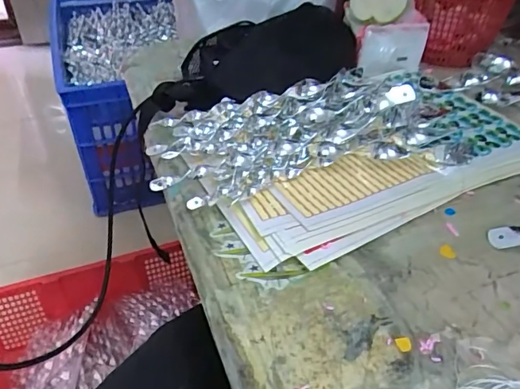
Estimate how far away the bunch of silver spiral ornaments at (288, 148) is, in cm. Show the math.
Edge pixels: (149, 181), (462, 129)
Real size ≈ 35.6 cm
Size in the image = √((462 - 149)² + (181 - 129)²) = 317 px
Focal length ≈ 470 px
Distance = focal length × real size / size in the image = 470 × 35.6 / 317 = 52.8 cm
